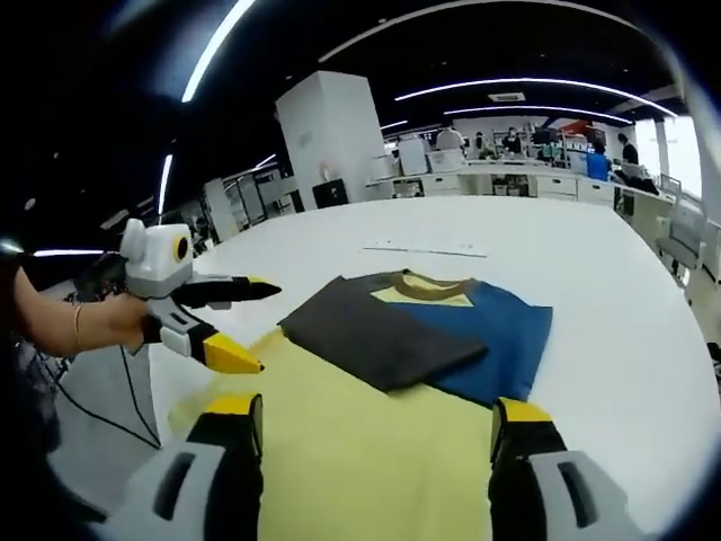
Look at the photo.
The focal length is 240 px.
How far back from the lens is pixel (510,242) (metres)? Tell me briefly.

Around 0.422 metres.

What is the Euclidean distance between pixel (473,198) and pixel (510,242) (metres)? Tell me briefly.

I'd say 0.447 metres.

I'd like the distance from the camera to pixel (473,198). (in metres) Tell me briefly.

About 0.786 metres from the camera.

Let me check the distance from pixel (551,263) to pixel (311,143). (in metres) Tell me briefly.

The distance is about 3.356 metres.

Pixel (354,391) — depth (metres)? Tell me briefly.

Its depth is about 0.212 metres.

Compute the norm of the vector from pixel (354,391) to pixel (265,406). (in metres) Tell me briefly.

Around 0.102 metres.

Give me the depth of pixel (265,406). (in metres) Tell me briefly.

About 0.215 metres from the camera.

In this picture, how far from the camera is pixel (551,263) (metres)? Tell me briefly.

Its depth is about 0.325 metres.

